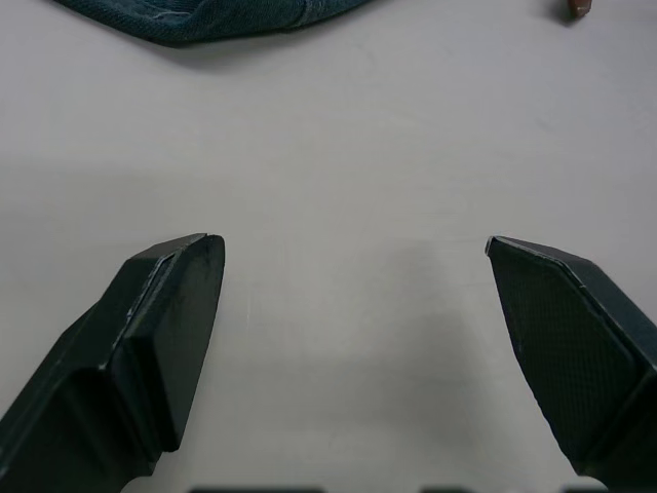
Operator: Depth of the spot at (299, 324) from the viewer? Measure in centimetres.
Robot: About 11.1 cm
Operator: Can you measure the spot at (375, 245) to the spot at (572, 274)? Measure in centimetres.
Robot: About 6.7 cm
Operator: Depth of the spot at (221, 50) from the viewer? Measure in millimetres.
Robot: About 174 mm
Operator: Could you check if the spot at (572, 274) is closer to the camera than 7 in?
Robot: Yep
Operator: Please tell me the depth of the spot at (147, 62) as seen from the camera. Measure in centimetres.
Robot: About 16.7 cm
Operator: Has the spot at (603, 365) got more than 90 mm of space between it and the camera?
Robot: Nope
